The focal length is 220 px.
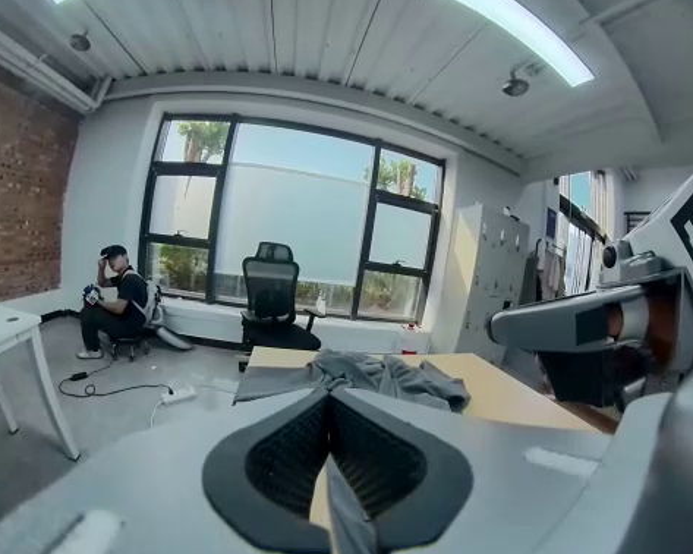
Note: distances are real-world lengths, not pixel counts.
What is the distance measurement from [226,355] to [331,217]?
1817 millimetres

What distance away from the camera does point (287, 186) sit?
2274mm

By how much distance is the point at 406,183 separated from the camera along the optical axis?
8.447ft

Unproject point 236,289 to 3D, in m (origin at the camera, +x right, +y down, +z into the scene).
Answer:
(-1.226, 0.137, 2.282)

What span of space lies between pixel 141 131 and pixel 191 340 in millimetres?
2327

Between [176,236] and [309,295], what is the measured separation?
1.661 metres

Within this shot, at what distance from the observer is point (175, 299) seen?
2.006 m

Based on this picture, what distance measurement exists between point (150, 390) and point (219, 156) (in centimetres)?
235.9

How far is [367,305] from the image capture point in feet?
8.636

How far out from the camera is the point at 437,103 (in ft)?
6.259

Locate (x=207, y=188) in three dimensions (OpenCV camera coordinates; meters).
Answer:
(-1.497, -0.985, 2.044)

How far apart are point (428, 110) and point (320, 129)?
1.227 meters

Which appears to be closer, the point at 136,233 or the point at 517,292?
the point at 136,233

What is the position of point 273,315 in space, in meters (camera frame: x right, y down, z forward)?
(-0.631, 0.338, 1.822)

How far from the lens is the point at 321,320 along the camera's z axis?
2.356m

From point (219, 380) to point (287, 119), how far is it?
268.5cm

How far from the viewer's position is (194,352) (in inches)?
68.56

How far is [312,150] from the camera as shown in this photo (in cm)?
228.7

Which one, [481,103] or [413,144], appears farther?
[413,144]

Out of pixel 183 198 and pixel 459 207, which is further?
pixel 459 207

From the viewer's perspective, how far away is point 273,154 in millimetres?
2192
